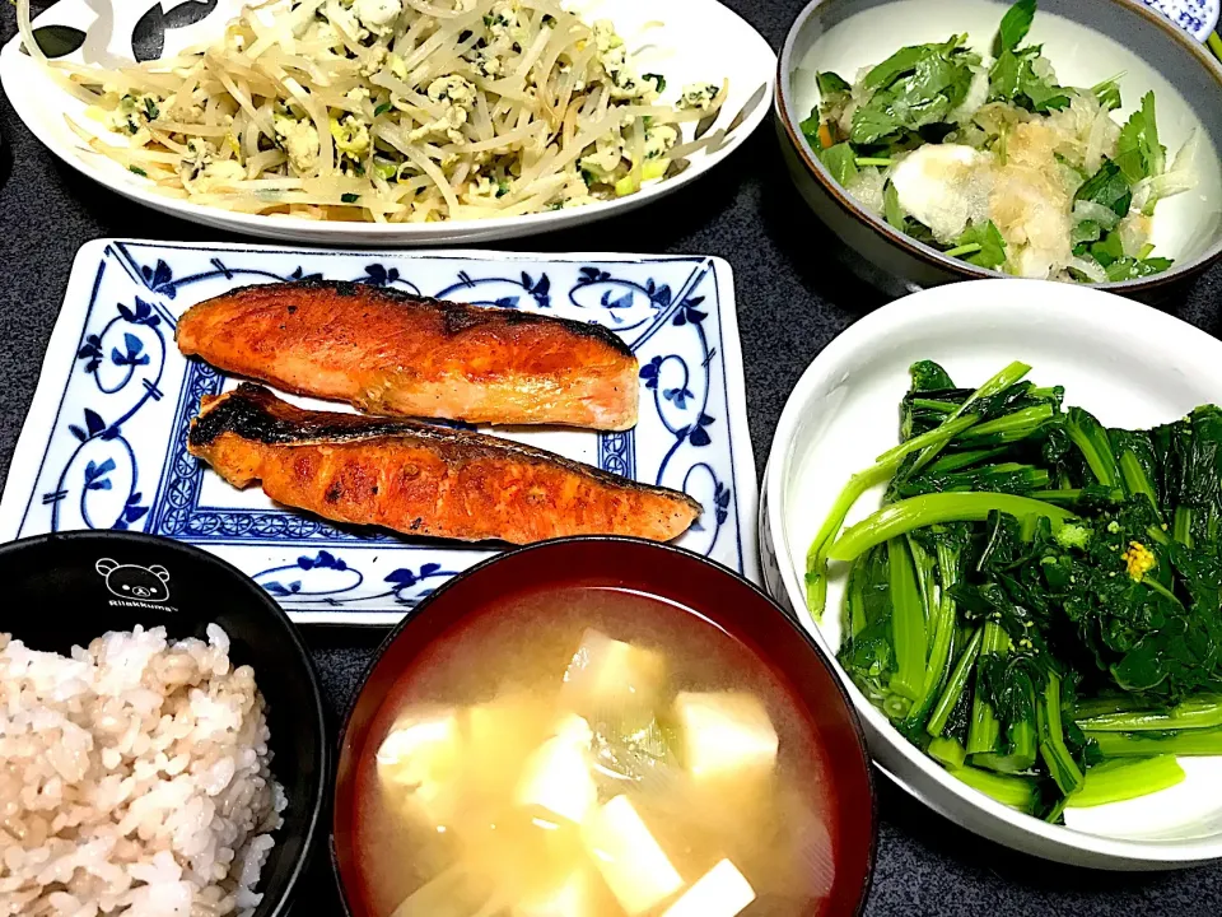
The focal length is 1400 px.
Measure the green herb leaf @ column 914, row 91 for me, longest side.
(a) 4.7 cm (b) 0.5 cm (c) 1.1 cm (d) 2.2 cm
(a) 4.7 cm
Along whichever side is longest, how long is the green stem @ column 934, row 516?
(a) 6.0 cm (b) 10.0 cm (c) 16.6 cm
(a) 6.0 cm
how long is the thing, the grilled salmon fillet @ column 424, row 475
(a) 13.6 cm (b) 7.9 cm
(a) 13.6 cm
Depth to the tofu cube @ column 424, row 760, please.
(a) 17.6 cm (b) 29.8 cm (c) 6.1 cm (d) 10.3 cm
(b) 29.8 cm
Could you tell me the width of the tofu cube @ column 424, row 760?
1.8 cm
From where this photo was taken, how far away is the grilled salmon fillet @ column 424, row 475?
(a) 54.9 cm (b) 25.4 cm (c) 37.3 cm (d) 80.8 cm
(c) 37.3 cm
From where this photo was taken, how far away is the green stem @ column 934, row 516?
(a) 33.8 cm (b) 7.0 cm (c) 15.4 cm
(a) 33.8 cm
